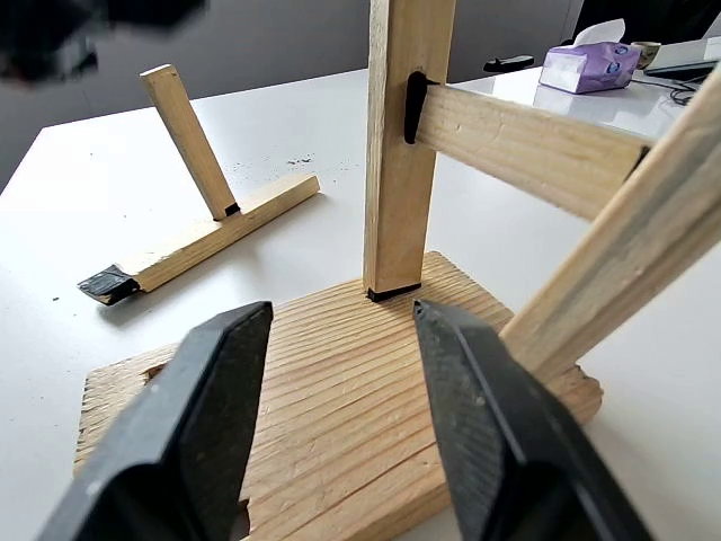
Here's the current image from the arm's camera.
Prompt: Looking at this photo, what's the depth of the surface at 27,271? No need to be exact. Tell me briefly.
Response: I'd say 304mm.

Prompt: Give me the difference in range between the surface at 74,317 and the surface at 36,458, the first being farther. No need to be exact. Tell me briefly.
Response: Just about 78mm.

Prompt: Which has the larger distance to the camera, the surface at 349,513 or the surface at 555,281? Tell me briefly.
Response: the surface at 349,513

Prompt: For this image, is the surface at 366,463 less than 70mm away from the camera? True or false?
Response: False.

